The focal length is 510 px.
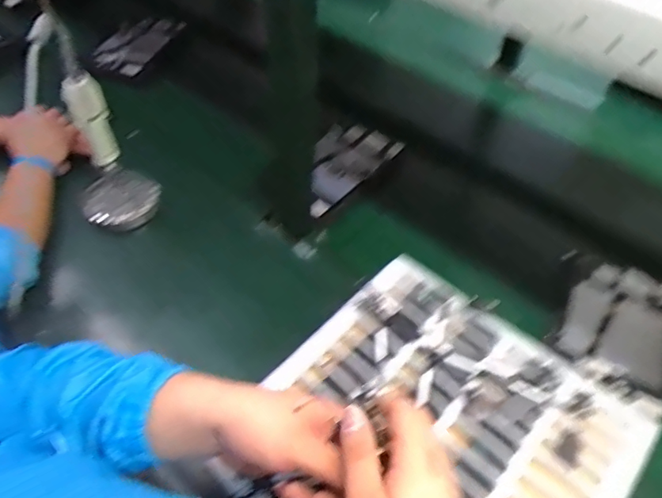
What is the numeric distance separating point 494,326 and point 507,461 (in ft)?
0.525

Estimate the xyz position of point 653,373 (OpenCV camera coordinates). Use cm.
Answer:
(43.7, 16.8, 69.1)

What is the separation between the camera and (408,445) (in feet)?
1.103

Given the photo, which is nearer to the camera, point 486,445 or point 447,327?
point 486,445

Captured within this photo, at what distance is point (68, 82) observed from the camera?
69.7 centimetres

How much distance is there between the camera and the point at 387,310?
0.617 m

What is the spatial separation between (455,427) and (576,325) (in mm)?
282

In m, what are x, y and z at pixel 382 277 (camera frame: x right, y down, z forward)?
(0.066, 0.037, 0.662)

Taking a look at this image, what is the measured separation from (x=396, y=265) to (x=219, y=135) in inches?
30.18

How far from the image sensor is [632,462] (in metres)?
0.512

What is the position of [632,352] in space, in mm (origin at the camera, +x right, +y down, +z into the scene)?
(415, 142, 703)

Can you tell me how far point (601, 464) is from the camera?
520mm

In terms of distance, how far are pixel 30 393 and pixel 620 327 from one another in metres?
0.727

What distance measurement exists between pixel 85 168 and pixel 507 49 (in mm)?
924

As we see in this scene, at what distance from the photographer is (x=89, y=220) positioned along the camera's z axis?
799 millimetres

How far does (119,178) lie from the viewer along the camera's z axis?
2.764ft

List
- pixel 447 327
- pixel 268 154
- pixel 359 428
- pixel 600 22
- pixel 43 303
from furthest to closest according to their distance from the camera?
pixel 268 154 → pixel 43 303 → pixel 447 327 → pixel 600 22 → pixel 359 428

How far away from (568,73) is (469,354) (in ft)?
2.833

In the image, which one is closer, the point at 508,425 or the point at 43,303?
the point at 508,425

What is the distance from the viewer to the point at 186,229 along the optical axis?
0.824 m

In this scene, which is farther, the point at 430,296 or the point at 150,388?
the point at 430,296

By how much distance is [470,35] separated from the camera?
1177 mm

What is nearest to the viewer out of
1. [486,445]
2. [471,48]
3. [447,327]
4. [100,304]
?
[486,445]
